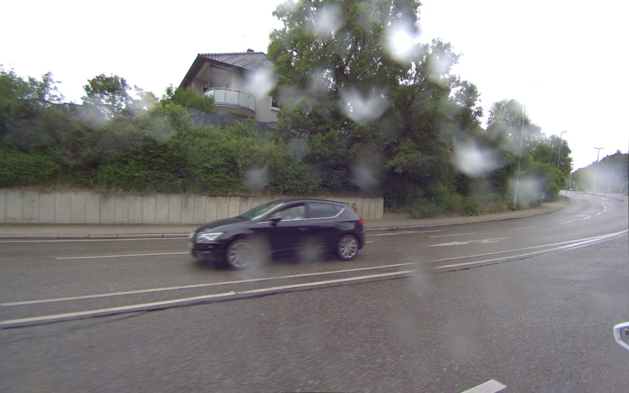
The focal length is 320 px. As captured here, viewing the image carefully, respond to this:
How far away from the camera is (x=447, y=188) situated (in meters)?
23.0

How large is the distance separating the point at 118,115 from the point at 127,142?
191cm

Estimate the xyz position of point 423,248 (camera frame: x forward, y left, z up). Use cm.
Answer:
(973, -321, -144)

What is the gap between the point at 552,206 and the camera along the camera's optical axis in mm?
31904

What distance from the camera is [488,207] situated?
2550 cm

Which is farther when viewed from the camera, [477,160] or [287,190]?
[477,160]

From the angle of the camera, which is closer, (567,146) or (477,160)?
(477,160)

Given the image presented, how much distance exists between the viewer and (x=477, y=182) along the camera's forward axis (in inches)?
947

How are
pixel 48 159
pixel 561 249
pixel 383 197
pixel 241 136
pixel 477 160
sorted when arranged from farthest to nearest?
pixel 477 160
pixel 383 197
pixel 241 136
pixel 48 159
pixel 561 249

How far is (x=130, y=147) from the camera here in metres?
13.1

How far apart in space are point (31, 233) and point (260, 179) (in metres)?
8.44

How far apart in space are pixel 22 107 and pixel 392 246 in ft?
46.1

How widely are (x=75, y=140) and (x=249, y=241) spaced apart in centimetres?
1043

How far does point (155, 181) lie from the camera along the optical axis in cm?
1363

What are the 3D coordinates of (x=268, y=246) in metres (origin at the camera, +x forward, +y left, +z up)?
(6.88, 1.02, -0.97)

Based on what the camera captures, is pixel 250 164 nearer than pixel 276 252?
No

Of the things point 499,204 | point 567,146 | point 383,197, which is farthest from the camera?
point 567,146

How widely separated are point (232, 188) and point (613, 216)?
25480 millimetres

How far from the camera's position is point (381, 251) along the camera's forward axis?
29.4 ft

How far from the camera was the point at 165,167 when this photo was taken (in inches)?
533

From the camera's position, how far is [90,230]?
456 inches

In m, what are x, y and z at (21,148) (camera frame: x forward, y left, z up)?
(12.33, 11.28, 1.85)

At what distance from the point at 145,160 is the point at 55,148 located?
3.25m
